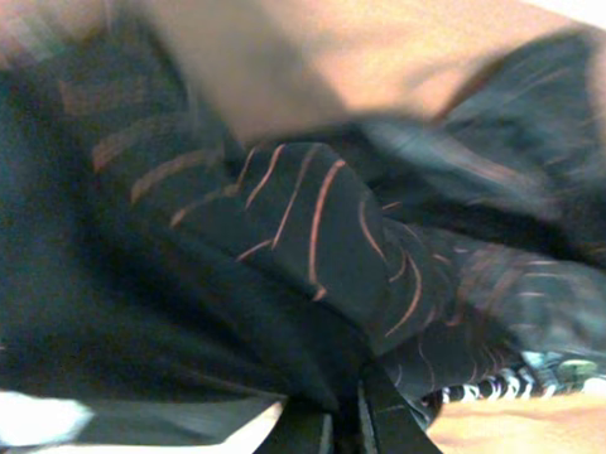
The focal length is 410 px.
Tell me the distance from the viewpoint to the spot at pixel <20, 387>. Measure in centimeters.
18.5 centimeters
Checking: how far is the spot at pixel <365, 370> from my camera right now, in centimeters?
8.0 centimeters
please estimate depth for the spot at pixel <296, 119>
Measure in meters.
0.246 meters
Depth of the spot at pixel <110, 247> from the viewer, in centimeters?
18.3 centimeters
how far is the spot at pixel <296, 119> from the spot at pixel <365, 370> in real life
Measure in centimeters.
19.1 centimeters
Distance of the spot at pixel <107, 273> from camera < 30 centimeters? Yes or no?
Yes
